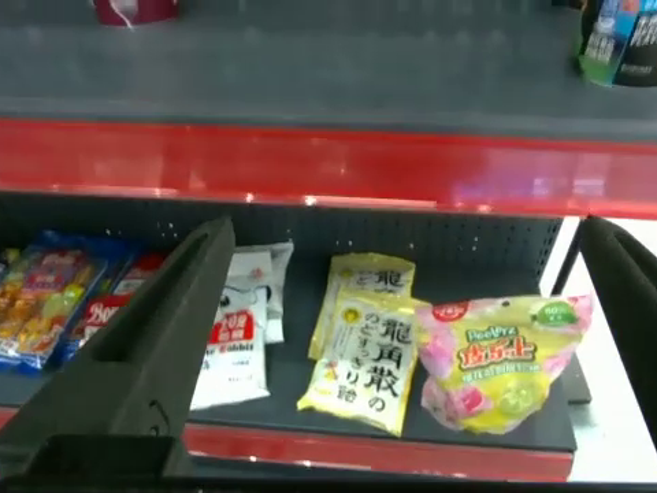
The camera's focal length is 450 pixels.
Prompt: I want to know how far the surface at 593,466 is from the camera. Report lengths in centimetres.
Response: 88.9 cm

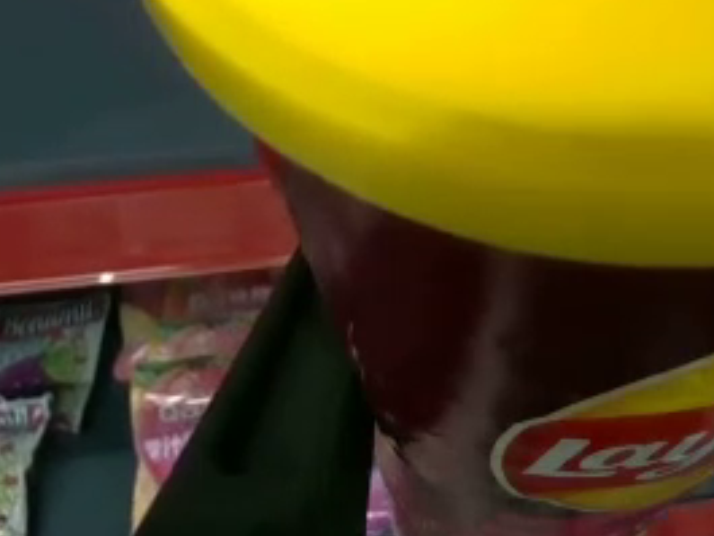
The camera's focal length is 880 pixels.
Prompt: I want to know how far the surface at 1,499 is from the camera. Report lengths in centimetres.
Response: 69.1 cm

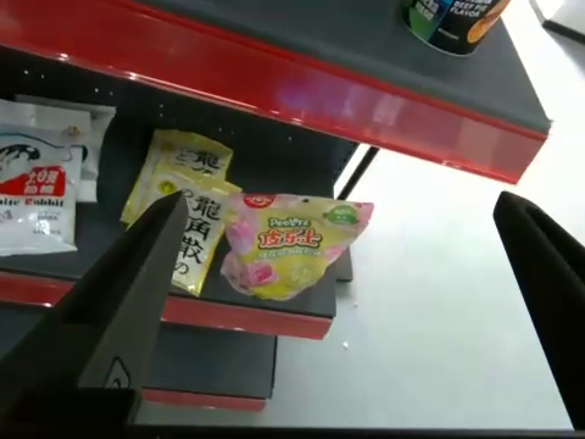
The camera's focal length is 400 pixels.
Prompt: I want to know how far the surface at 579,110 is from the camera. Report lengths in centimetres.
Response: 206.6 cm

